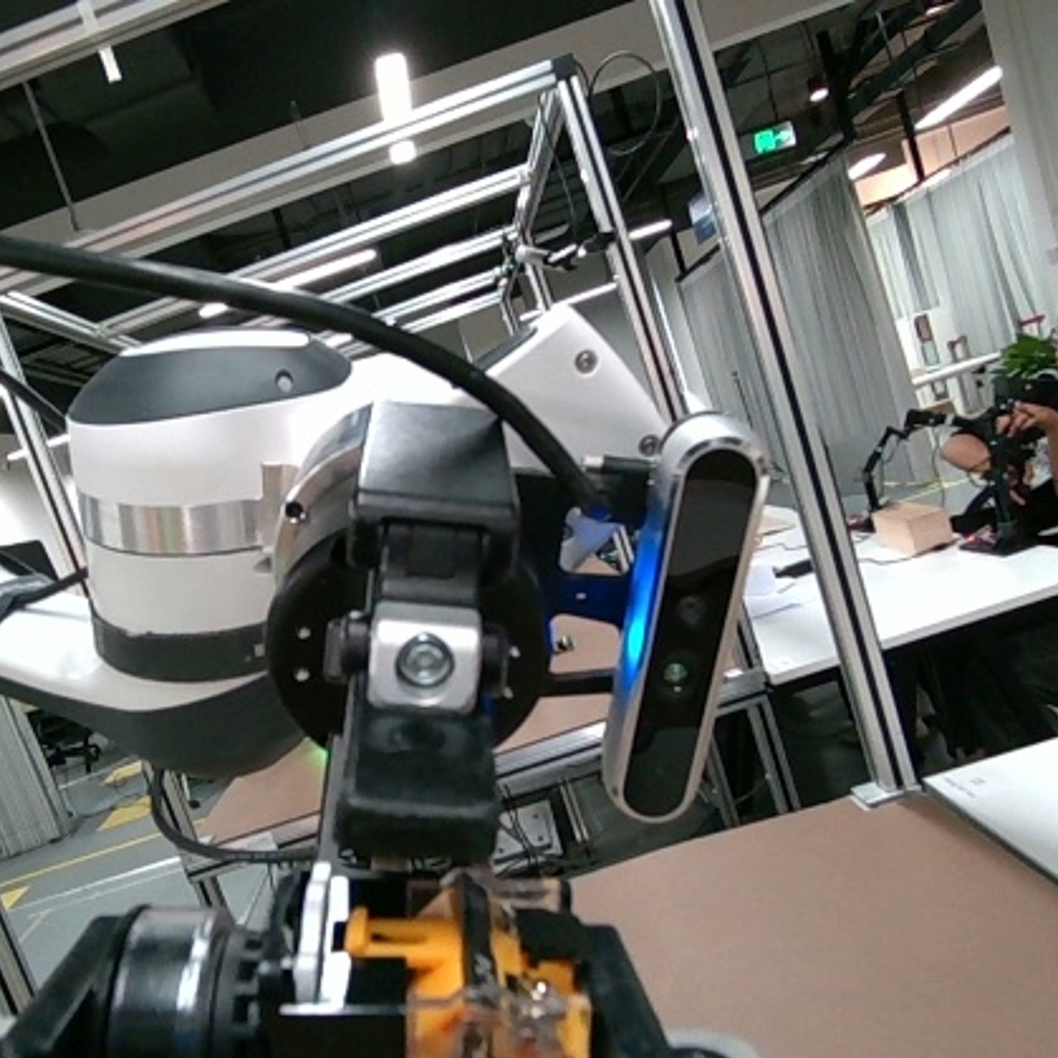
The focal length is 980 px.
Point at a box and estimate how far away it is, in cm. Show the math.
Pixel: (912, 529)
Edge pixels: (876, 536), (947, 518)
Apparent span = sqrt((947 - 876)^2 + (536 - 518)^2) = 73 px
Real span: about 19.0 cm
Depth = focal length * real span / apparent span = 980 * 19.0 / 73 = 255.1 cm
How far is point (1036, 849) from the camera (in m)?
0.976
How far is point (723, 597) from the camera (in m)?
0.235
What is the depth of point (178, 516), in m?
0.295
